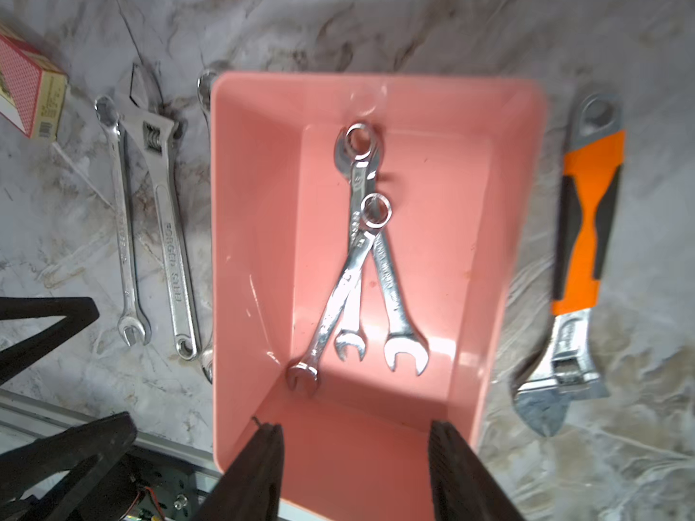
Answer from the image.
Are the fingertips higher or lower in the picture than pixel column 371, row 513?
higher
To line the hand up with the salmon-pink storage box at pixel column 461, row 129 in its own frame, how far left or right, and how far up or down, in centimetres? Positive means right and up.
[6.3, 6.4]
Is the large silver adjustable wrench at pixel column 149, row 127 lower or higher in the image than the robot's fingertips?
higher
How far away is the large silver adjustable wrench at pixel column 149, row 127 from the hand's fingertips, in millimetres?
294
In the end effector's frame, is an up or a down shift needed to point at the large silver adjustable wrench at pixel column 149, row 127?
up
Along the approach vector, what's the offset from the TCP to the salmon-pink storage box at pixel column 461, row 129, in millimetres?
149
